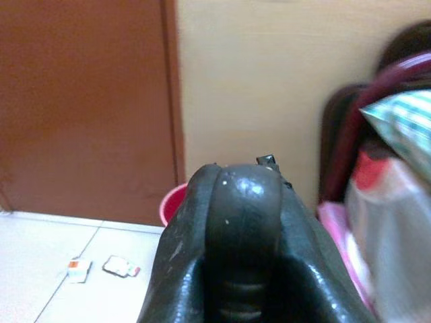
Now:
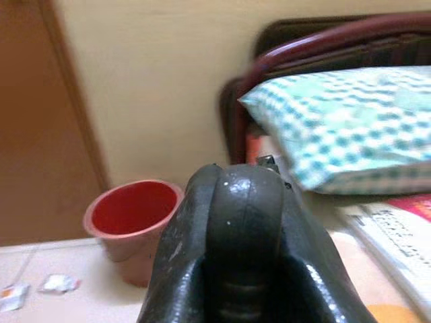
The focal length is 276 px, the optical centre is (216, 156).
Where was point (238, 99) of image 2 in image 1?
[360, 109]
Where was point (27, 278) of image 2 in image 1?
[91, 254]
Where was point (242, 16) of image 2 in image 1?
[379, 12]
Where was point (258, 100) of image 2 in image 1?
[392, 115]
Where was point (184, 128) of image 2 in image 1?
[279, 131]
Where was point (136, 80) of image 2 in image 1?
[239, 72]
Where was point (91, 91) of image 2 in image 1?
[189, 78]
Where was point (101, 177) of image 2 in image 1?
[178, 168]
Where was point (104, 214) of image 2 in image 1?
[176, 207]
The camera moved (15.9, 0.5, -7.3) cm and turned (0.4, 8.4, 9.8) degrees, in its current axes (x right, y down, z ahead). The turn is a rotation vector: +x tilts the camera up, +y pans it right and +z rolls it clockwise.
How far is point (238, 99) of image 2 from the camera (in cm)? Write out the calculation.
In image 1: (360, 109)
Lens distortion: small
With the camera's turn undone = (360, 109) rotated by (-0.4, -8.4, -9.8) degrees = (303, 95)
Disparity in x = 303 - 238 = 65 px
Pixels from centre = 303 - 216 = 87 px
Depth = (focal length * move right - pixels from centre * move ahead) / disparity = (276 * 15.9 - 87 * (-7.3)) / 65 = (4388.4 - (-635.1)) / 65 = 5023.5 / 65 = 77.3 cm
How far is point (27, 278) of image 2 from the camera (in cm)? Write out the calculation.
In image 1: (91, 254)
Lens distortion: small
With the camera's turn undone = (91, 254) rotated by (-0.4, -8.4, -9.8) degrees = (59, 289)
Disparity in x = 59 - 27 = 32 px
Pixels from centre = 59 - 216 = -157 px
Depth = (focal length * move right - pixels from centre * move ahead) / disparity = (276 * 15.9 - (-157) * (-7.3)) / 32 = (4388.4 - 1146.1) / 32 = 3242.3 / 32 = 101.3 cm
